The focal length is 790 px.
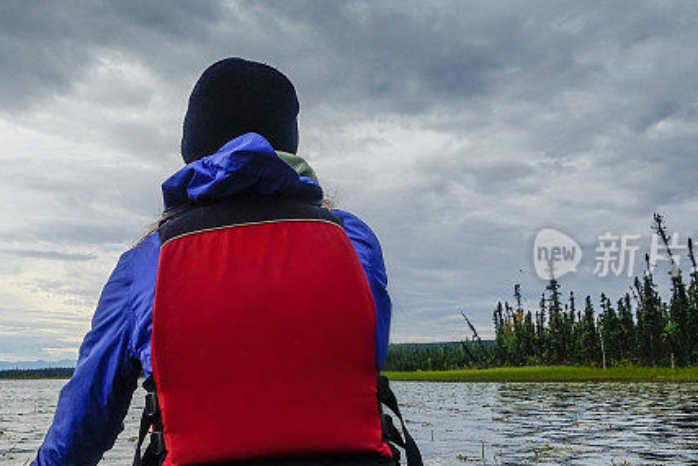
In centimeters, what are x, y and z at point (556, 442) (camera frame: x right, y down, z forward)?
(479, 492, 1924)

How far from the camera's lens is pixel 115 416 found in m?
2.82

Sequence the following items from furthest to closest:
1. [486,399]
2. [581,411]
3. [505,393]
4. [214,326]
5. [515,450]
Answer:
[505,393] > [486,399] > [581,411] > [515,450] > [214,326]

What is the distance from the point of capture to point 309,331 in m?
2.42

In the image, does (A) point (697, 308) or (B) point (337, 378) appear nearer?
(B) point (337, 378)

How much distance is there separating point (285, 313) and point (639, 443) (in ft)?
57.9

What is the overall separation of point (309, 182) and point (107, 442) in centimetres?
126

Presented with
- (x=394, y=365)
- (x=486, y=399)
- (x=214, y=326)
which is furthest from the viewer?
(x=486, y=399)

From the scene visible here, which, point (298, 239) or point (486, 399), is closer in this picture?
point (298, 239)

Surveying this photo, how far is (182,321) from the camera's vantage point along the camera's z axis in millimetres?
2381

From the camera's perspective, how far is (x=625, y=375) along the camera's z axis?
6751 cm

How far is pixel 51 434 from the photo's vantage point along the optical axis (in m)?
2.86

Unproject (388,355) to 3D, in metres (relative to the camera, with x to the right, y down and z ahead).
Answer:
(0.13, 0.45, 2.90)

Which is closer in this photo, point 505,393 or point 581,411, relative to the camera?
point 581,411

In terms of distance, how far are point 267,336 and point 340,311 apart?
25 cm

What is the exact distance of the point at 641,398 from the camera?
3870 centimetres

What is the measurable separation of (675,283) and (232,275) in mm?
85673

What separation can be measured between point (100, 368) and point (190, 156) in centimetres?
90

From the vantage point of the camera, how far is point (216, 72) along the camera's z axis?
2966mm

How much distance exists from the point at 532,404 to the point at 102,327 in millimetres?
37284

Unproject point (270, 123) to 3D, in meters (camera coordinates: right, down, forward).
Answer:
(-0.30, -0.42, 2.99)

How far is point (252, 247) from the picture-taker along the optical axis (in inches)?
96.9

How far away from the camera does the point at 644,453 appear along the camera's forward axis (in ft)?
53.6
